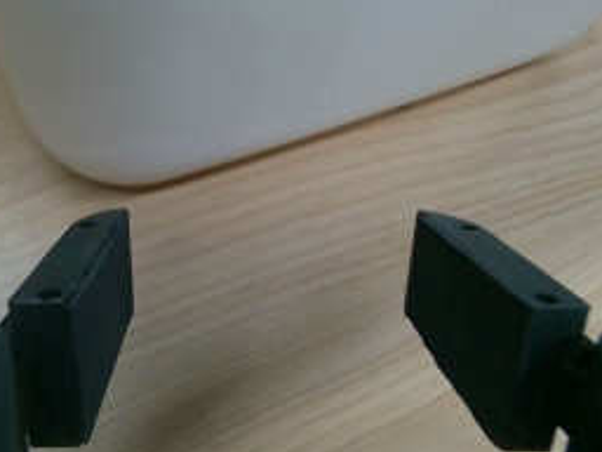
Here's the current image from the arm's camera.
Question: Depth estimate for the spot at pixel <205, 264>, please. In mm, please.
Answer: Around 156 millimetres.

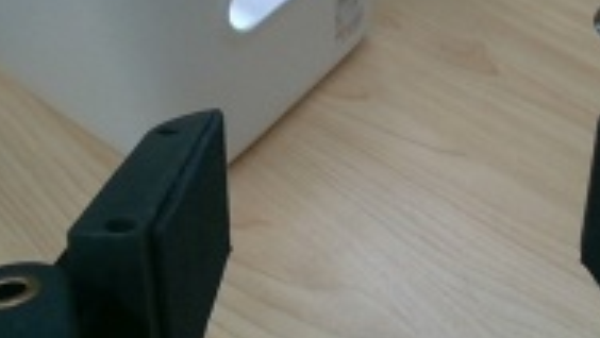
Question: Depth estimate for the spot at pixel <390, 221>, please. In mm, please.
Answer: Around 338 millimetres.

